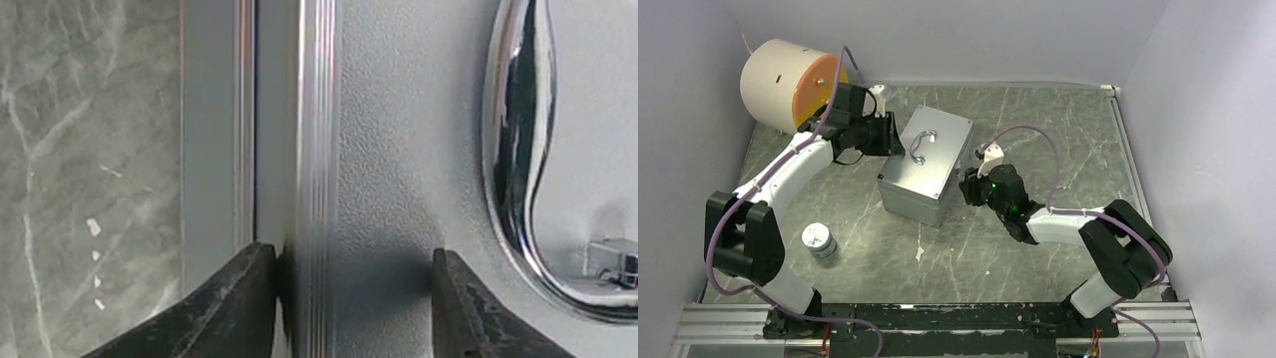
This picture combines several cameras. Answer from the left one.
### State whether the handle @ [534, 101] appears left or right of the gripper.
Right for the handle @ [534, 101].

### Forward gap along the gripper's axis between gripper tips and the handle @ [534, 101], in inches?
0.9 inches more.

